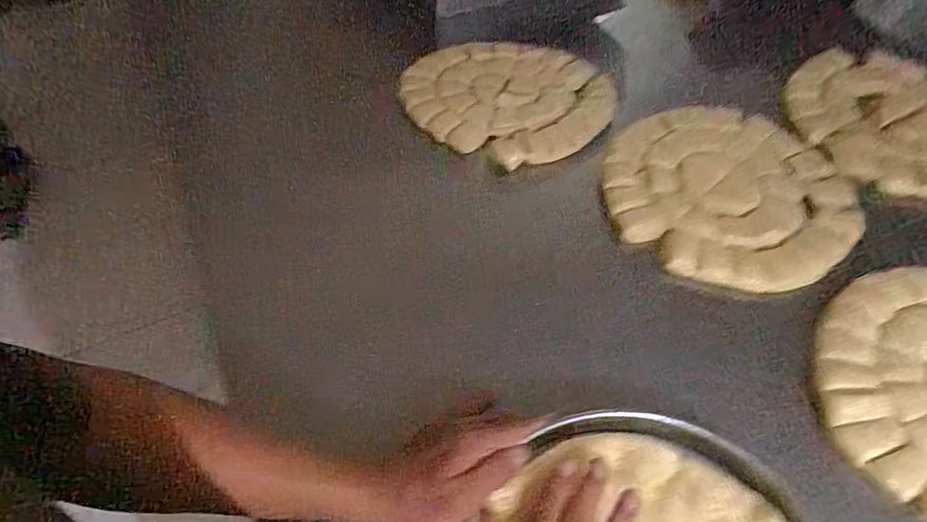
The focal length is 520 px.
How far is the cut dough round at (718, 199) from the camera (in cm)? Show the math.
Edge pixels: (603, 166), (864, 232)
True size ≈ 34.2 cm
Size in the image = √((864 - 603)² + (232 - 166)²) = 269 px
Depth = focal length × true size / size in the image = 520 × 34.2 / 269 = 66.1 cm
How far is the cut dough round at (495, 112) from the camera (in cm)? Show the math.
Edge pixels: (398, 87), (612, 119)
True size ≈ 31.0 cm
Size in the image = √((612 - 398)² + (119 - 87)²) = 216 px
Depth = focal length × true size / size in the image = 520 × 31.0 / 216 = 74.6 cm
